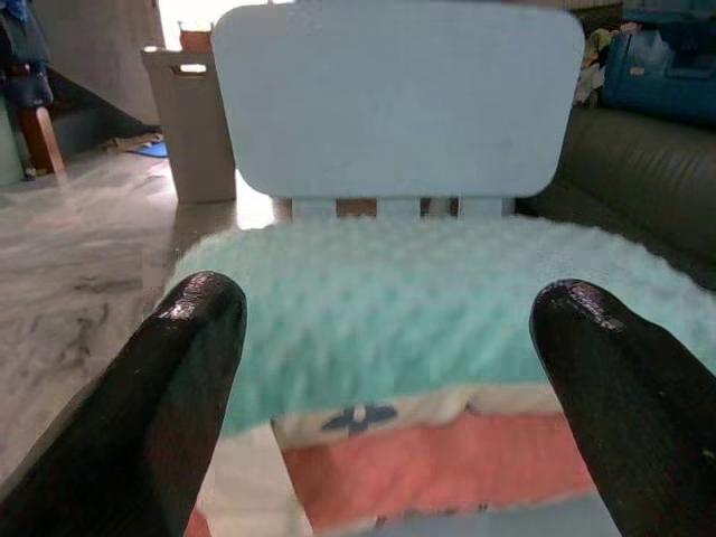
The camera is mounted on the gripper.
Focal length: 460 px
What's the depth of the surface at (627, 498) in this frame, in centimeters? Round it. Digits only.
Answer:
7
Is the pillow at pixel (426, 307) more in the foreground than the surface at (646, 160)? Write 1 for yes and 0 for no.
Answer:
1
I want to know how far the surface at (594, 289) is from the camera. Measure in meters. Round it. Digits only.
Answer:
0.09
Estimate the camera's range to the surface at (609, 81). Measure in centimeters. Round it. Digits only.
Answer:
128
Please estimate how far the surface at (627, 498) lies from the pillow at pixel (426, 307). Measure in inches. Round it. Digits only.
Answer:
9
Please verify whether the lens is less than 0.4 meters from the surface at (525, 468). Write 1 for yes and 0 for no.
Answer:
1
